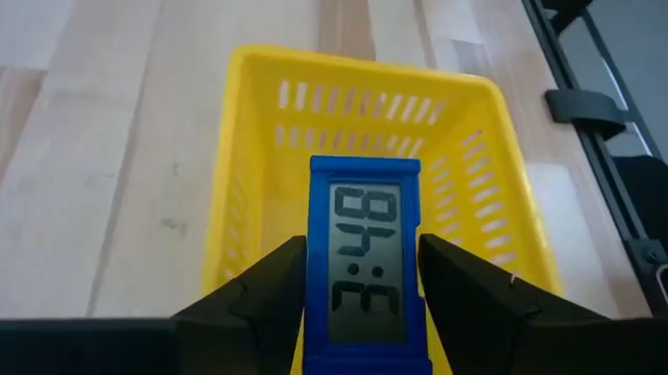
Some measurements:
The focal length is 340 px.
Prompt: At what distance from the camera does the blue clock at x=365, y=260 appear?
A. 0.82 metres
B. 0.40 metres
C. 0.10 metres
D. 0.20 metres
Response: C

